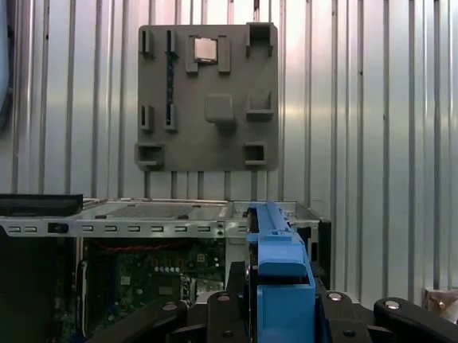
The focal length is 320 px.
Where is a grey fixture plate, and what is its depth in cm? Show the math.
Pixel: (208, 78)
Opposite edges: (206, 25), (207, 170)
Apparent size = √((207 - 206)² + (170 - 25)²) = 145 px
Actual size ≈ 21.5 cm
Depth = focal length × actual size / apparent size = 320 × 21.5 / 145 = 47.4 cm
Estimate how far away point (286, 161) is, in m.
0.47
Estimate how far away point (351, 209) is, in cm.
47.5
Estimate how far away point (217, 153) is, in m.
0.47
